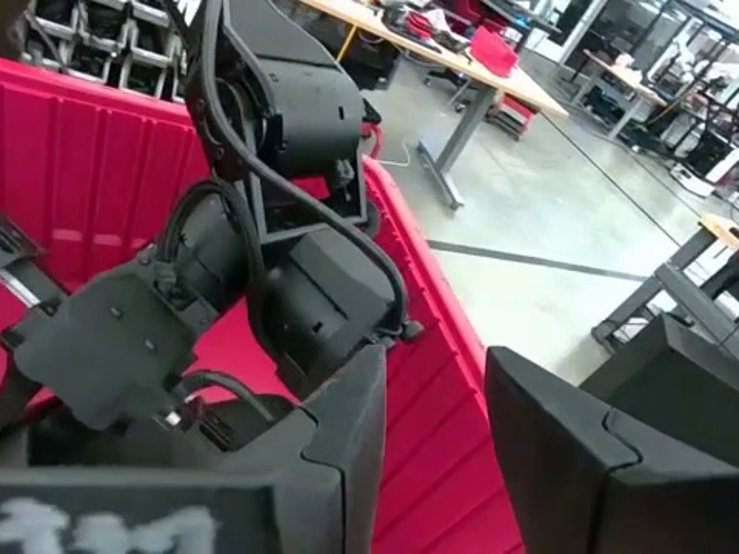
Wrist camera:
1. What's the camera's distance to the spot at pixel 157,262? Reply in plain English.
Relative to the camera, the spot at pixel 157,262 sits at a depth of 25.4 centimetres.
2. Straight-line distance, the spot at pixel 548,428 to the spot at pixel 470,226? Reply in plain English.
The distance separating the spot at pixel 548,428 and the spot at pixel 470,226 is roughly 278.1 centimetres.
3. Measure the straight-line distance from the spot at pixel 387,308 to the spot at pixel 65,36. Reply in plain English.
Between the spot at pixel 387,308 and the spot at pixel 65,36, the distance is 213.7 centimetres.
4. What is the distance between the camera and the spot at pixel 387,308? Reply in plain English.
The picture puts the spot at pixel 387,308 at a depth of 23.4 centimetres.
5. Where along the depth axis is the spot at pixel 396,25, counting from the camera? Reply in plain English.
Seen from the camera, the spot at pixel 396,25 lies at a depth of 225.1 centimetres.
